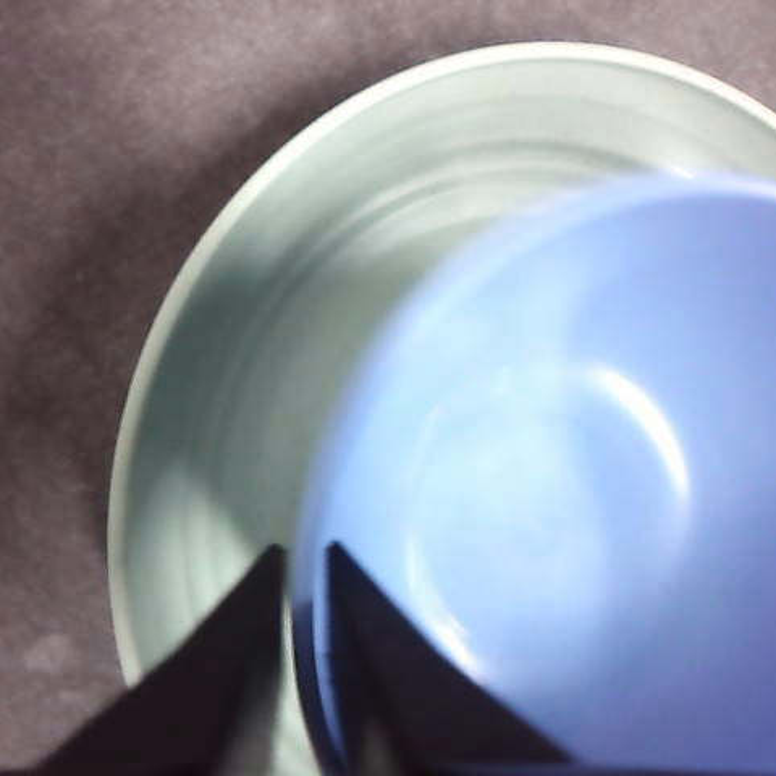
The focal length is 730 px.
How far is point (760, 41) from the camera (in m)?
0.20
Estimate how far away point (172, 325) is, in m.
0.15
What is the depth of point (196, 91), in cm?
16.5
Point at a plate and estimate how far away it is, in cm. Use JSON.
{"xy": [248, 358], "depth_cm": 15.8}
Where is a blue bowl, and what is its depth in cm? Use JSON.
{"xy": [553, 485], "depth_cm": 16.1}
